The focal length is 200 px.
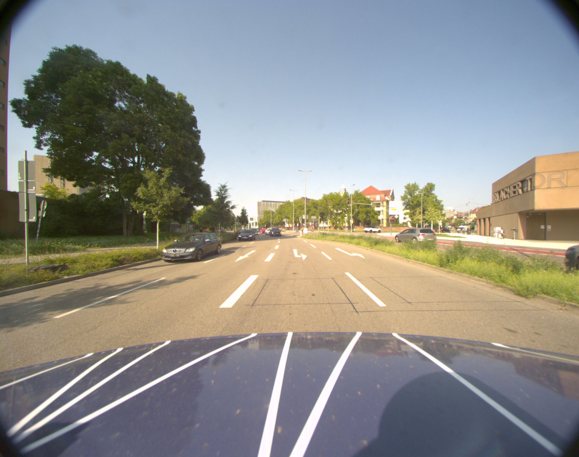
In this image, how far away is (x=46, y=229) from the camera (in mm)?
21249

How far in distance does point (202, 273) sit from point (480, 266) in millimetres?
9195

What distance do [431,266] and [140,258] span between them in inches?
501

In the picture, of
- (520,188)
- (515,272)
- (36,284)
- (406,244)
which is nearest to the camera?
(515,272)

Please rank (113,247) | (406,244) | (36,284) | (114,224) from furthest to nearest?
(114,224) → (113,247) → (406,244) → (36,284)

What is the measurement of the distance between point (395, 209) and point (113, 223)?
146 feet

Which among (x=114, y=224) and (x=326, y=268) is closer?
(x=326, y=268)

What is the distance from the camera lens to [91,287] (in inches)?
249

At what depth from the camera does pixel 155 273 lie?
8.18 metres

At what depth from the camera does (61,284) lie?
6.43m

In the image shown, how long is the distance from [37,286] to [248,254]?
8996 mm

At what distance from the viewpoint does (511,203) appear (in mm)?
22536

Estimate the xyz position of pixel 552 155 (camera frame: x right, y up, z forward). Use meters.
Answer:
(22.41, 6.40, 17.38)

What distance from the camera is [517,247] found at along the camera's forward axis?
16.3 metres

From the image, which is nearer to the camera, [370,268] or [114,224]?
[370,268]

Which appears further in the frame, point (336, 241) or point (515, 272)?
point (336, 241)

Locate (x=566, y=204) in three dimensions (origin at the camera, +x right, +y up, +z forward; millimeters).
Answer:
(23047, 2211, 16996)

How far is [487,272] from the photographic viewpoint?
5.04m

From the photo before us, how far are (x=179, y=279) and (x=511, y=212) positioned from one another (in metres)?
32.4

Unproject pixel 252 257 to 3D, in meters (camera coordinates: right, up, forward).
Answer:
(-2.25, -1.56, 12.04)

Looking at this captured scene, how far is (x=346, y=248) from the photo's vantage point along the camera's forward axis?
15292 mm

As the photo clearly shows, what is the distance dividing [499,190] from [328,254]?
28.9 metres

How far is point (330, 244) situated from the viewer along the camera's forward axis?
19.0 m
